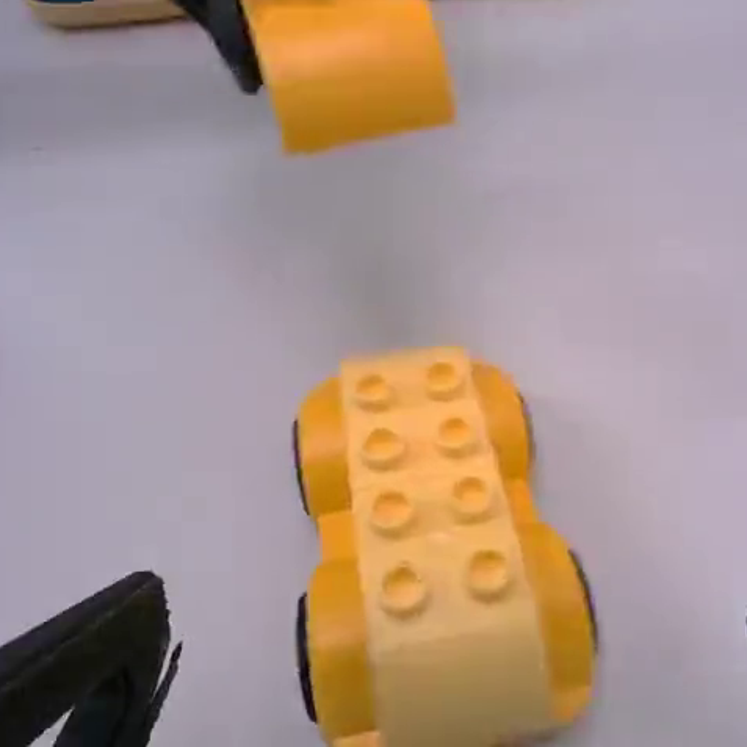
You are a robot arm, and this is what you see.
To reach the studded yellow block @ <462, 649>, how far do I go left or right, up or down, forward or back? 0.0 centimeters to the left, 2.2 centimeters down and 1.0 centimeters forward
